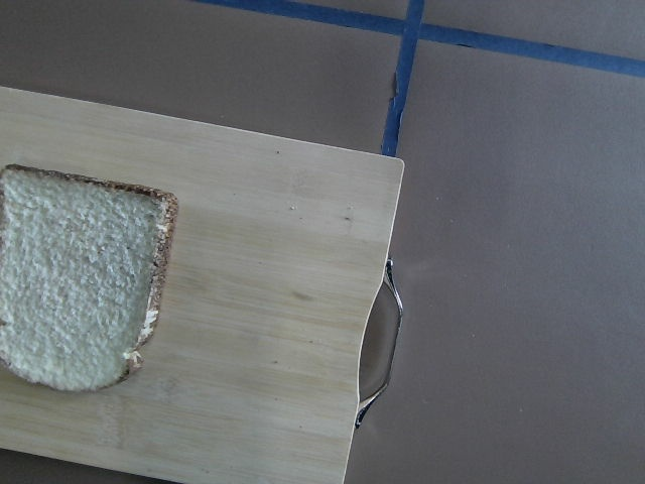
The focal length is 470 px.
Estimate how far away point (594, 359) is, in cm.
31.9
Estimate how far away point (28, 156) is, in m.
0.31
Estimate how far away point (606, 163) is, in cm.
31.1
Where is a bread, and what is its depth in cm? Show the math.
Location: (86, 241)
Opposite edges: (56, 389), (91, 179)
Span in pixels = √((91 − 56)² + (389 − 179)²) = 213 px
Real span ≈ 14.5 cm
Distance = focal length × real span ÷ span in pixels = 470 × 14.5 ÷ 213 = 32.0 cm
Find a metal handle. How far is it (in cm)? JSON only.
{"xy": [388, 279], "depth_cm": 31.5}
